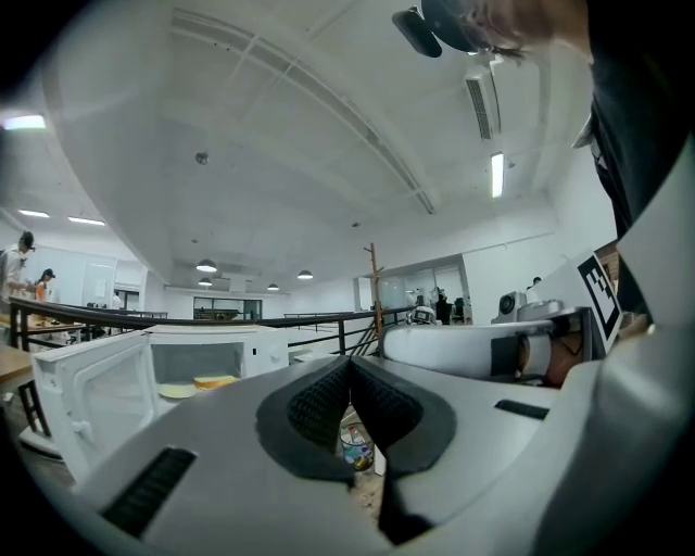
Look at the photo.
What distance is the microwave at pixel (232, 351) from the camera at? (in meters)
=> The camera is 0.56 metres from the microwave at pixel (232, 351).
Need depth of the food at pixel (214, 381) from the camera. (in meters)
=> Maybe 0.39 metres.
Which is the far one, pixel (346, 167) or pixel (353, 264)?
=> Pixel (353, 264) is further away.
